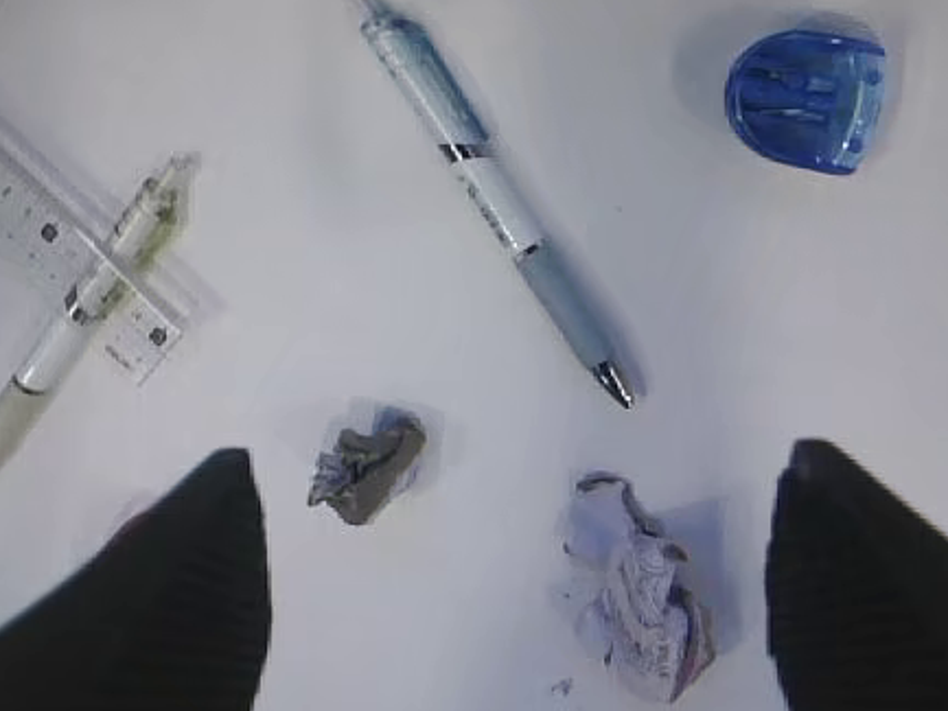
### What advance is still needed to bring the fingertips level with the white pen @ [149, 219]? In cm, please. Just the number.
22.2

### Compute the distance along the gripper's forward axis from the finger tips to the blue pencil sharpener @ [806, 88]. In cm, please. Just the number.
17.7

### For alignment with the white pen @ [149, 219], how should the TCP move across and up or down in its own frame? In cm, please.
left 11.1 / down 6.1

